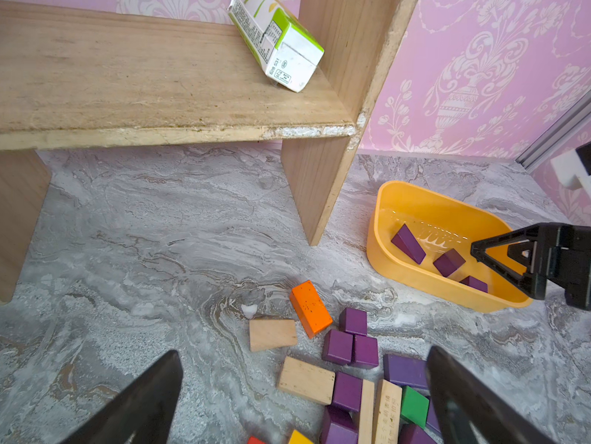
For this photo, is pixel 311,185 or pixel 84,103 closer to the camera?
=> Pixel 84,103, by the look of it.
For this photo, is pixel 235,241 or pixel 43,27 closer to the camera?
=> Pixel 43,27, by the look of it.
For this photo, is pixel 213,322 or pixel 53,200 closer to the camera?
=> Pixel 213,322, by the look of it.
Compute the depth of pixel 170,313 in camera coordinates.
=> That's 321 millimeters.
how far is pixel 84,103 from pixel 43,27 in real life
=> It comes to 126 millimeters.
